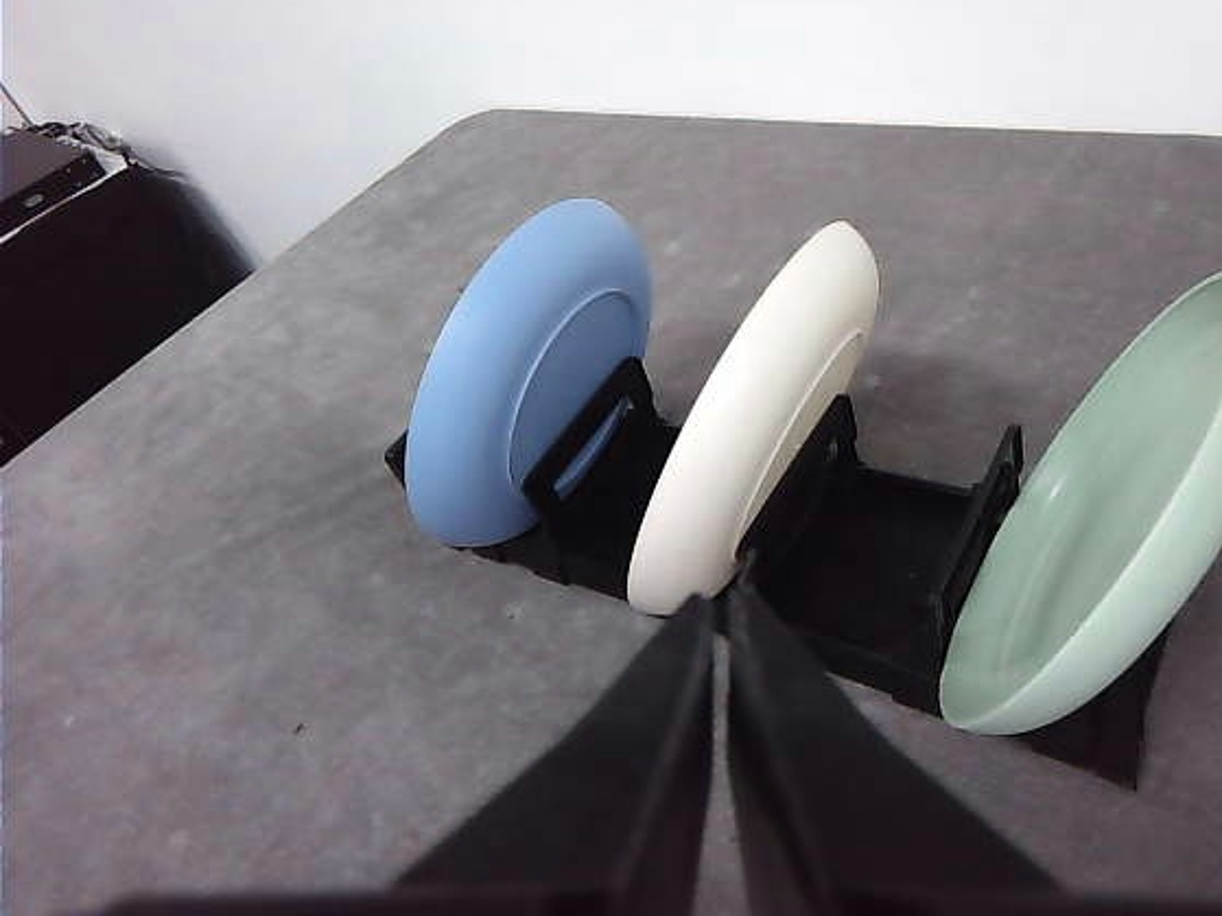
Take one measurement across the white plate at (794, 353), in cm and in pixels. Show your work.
Real size ≈ 16.3 cm
Opposite edges: (639, 609), (863, 241)
Size in pixels = √((863 - 639)² + (609 - 241)²) = 431 px
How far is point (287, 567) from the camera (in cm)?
62.7
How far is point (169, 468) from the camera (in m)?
0.744
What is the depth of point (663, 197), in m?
0.844
